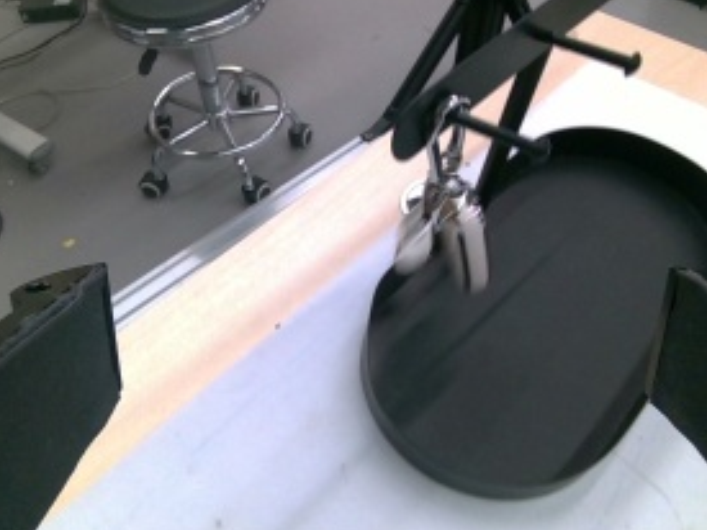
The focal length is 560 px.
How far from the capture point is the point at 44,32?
1715 millimetres

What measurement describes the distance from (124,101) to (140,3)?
0.624m

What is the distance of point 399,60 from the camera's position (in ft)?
5.317

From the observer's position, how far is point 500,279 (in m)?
0.377

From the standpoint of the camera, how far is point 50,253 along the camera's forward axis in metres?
1.199

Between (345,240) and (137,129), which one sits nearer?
(345,240)

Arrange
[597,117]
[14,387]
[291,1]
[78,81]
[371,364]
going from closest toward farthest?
[14,387] → [371,364] → [597,117] → [78,81] → [291,1]

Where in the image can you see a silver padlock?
(471, 253)

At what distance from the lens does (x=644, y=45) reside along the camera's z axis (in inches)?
22.82

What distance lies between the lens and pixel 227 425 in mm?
317

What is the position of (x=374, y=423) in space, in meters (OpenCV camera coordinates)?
(0.011, 0.090, 0.320)

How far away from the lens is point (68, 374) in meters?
0.077

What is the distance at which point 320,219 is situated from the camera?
1.432 feet

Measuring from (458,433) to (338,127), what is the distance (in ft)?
4.016

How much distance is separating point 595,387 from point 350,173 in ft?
0.806

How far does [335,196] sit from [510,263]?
14.8cm

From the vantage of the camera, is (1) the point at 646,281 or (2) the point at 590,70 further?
(2) the point at 590,70

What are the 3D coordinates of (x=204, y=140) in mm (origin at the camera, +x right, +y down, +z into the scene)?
(-370, -309, 1360)
